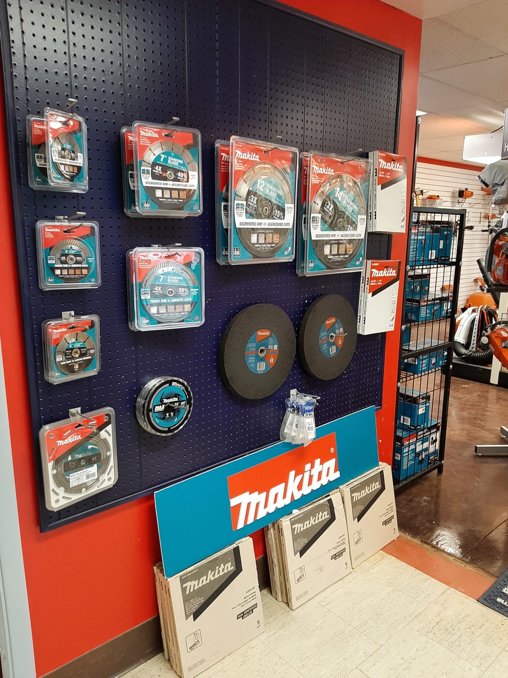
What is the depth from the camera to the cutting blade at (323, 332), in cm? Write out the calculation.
Edge pixels: (328, 294), (328, 380)
Real size across the line of sight ≈ 36.1 cm
Size in pixels = 380 - 294 = 86 px
Focal length ≈ 510 px
Distance from the camera = focal length * real size / size in pixels = 510 * 36.1 / 86 = 214.1 cm
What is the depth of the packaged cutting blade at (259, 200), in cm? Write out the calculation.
Edge pixels: (262, 141), (258, 264)
Real size across the line of sight ≈ 40.4 cm
Size in pixels = sqrt((262 - 258)^2 + (264 - 141)^2) = 123 px
Distance from the camera = focal length * real size / size in pixels = 510 * 40.4 / 123 = 167.5 cm
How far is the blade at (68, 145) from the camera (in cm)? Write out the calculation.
Edge pixels: (65, 112), (68, 192)
Real size across the line of sight ≈ 19.2 cm
Size in pixels = sqrt((68 - 65)^2 + (192 - 112)^2) = 80 px
Distance from the camera = focal length * real size / size in pixels = 510 * 19.2 / 80 = 122.4 cm
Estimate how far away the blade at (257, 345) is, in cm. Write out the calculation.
Edge pixels: (257, 303), (257, 400)
Real size across the line of sight ≈ 35.3 cm
Size in pixels = 400 - 303 = 97 px
Distance from the camera = focal length * real size / size in pixels = 510 * 35.3 / 97 = 185.6 cm
